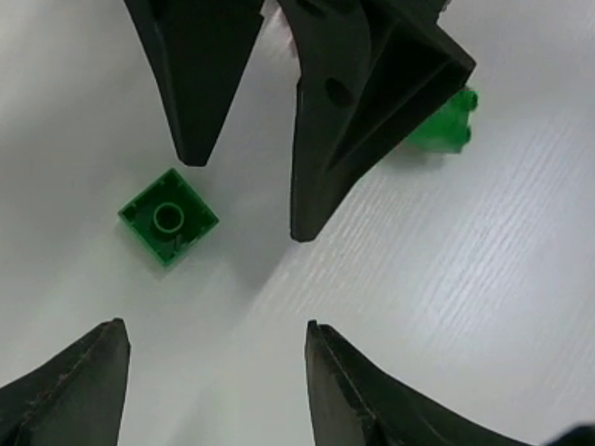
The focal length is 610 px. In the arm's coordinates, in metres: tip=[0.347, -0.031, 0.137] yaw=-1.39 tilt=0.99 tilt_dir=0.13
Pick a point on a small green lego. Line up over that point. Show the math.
Small green lego: at (169, 216)
Going straight down, the gripper lands at: (201, 338)
Offset right in the image ≈ -0.016 m
Offset up in the image ≈ 0.054 m
Image right, in the arm's axes = (cos(yaw), sin(yaw)) = (cos(-1.39), sin(-1.39)) = (0.180, -0.984)
Image up, in the arm's axes = (-sin(yaw), cos(yaw)) = (0.984, 0.180)
Move = offset right × image right + offset up × image up = -0.016 × (0.180, -0.984) + 0.054 × (0.984, 0.180) = (0.050, 0.025) m
Goal = tip + move = (0.347, -0.031) + (0.050, 0.025) = (0.397, -0.006) m
Length of the move = √(0.050² + 0.025²) = 0.056 m
Lined up to begin with (within 0.02 m)? 0.056 ≥ 0.02, so no
